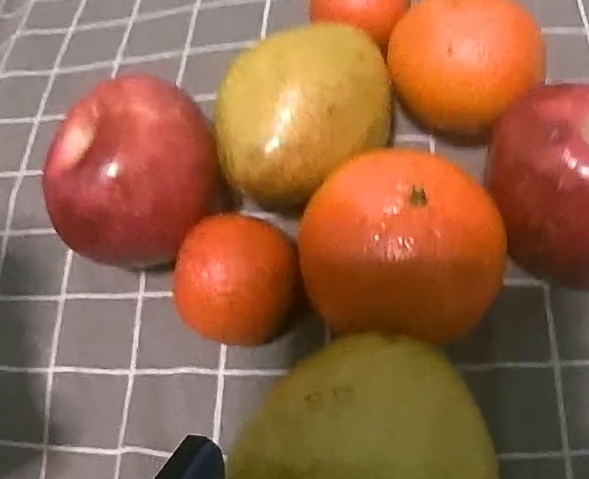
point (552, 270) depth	0.161 m.
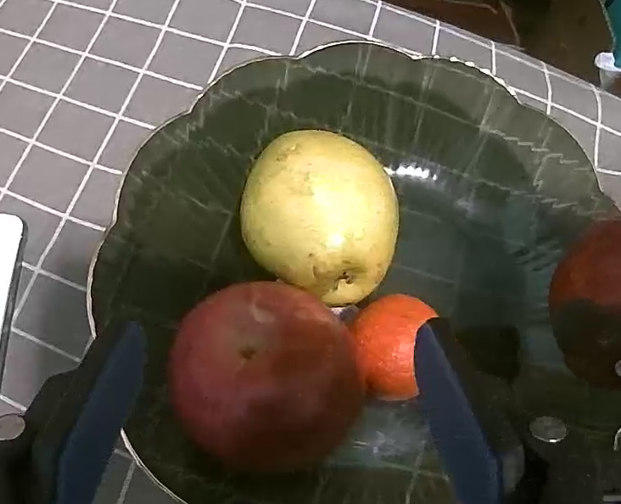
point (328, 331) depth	0.182 m.
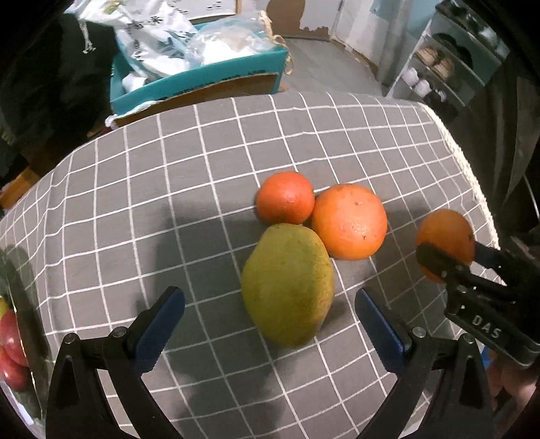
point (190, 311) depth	0.146 m.
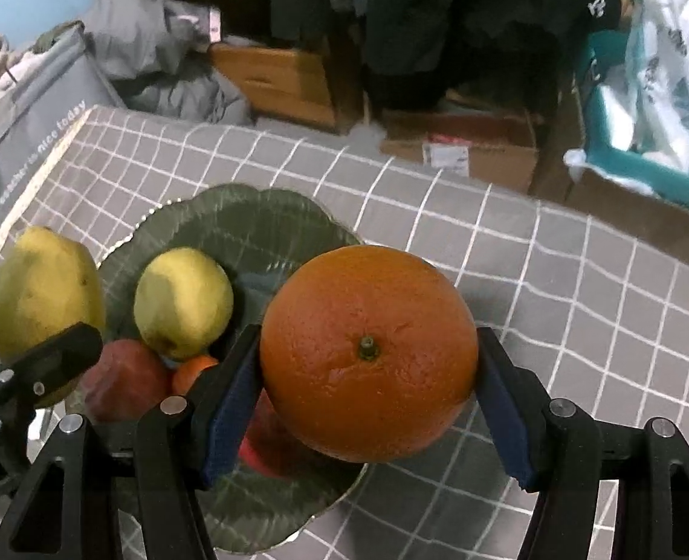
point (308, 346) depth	0.092 m.
